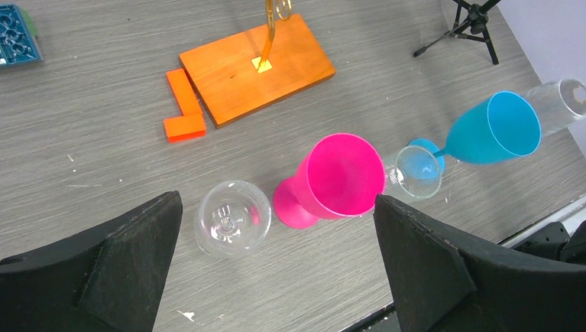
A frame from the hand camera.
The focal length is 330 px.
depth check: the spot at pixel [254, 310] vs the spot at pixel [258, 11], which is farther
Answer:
The spot at pixel [258, 11].
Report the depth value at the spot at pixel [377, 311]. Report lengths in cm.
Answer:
Roughly 46.7 cm.
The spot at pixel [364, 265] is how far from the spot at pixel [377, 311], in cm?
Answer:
Roughly 6.5 cm.
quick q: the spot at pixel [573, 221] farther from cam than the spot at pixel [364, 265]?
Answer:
Yes.
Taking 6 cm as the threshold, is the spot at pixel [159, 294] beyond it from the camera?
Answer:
Yes.
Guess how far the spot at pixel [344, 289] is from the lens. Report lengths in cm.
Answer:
Roughly 45.9 cm.
